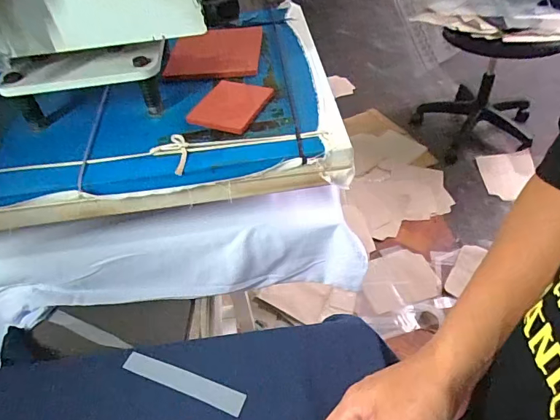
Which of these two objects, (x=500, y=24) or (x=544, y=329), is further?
(x=500, y=24)

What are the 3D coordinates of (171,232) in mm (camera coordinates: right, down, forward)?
(-142, 29, 562)

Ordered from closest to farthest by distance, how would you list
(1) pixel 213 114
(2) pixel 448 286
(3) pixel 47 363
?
(3) pixel 47 363 < (1) pixel 213 114 < (2) pixel 448 286

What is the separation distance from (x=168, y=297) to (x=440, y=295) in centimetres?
110.6

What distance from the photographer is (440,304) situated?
141.3 cm

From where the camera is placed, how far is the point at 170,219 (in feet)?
1.84

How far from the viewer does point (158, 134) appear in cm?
52.2

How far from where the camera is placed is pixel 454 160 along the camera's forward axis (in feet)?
6.14

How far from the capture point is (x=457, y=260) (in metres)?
1.46

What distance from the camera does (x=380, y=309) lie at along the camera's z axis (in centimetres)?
141.4

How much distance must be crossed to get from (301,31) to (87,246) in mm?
454

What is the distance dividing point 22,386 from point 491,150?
197.1 cm

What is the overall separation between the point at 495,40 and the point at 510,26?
81mm

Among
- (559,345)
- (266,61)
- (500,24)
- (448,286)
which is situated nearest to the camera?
(559,345)

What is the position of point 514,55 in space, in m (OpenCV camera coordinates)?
(0.877, -0.579, 1.599)

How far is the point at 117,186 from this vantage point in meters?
0.47

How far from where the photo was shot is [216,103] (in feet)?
1.78

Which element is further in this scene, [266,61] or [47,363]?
[266,61]

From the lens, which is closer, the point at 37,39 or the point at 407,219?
the point at 37,39

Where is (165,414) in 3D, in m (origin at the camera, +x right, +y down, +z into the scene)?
(-0.109, 0.195, 0.408)

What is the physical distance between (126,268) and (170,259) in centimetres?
6.3

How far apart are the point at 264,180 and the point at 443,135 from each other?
1.67m

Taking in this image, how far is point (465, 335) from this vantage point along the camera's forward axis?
32.6 centimetres
